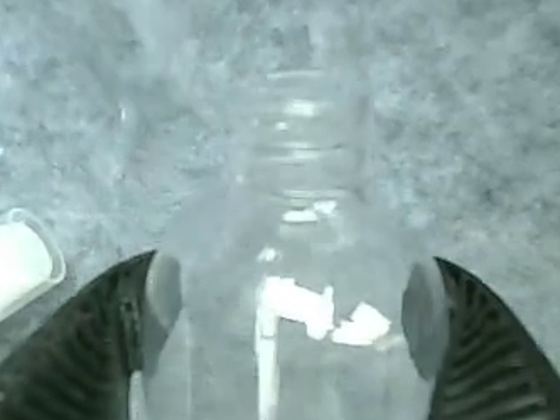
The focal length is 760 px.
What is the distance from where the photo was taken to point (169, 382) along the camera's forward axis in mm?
110

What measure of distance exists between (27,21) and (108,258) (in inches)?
2.07

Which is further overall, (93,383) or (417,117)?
(417,117)

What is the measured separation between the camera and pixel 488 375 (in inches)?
3.94

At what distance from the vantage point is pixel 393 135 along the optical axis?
156mm

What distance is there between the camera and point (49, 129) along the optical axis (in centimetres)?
15.4

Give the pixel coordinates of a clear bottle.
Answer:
(297, 152)

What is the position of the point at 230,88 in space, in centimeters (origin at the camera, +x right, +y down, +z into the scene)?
(-1.0, -2.4, 15.1)

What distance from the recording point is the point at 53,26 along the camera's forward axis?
14.6cm

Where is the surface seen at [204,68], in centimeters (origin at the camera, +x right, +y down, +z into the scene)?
(-1.5, -2.8, 15.0)

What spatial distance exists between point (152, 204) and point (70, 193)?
0.02 meters

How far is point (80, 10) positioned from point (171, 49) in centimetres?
1.9

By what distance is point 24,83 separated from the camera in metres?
0.15

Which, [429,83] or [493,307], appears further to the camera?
[429,83]

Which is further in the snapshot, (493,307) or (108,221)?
(108,221)

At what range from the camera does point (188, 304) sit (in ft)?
0.37

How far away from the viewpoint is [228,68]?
0.15m
